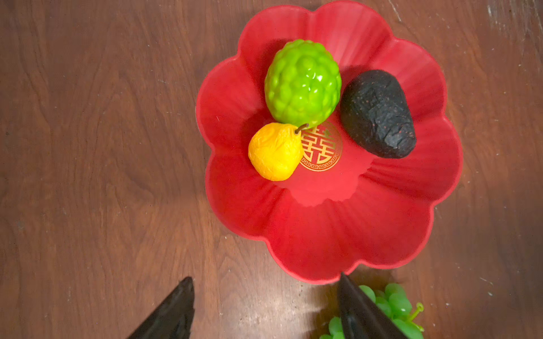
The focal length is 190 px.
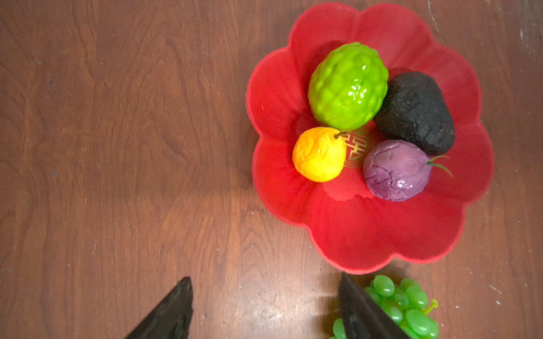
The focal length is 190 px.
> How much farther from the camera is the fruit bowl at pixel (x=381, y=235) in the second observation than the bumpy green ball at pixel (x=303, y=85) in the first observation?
2.5cm
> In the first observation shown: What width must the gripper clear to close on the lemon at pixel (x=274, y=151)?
about 5.2cm
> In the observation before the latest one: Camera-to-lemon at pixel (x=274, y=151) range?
about 17.1cm
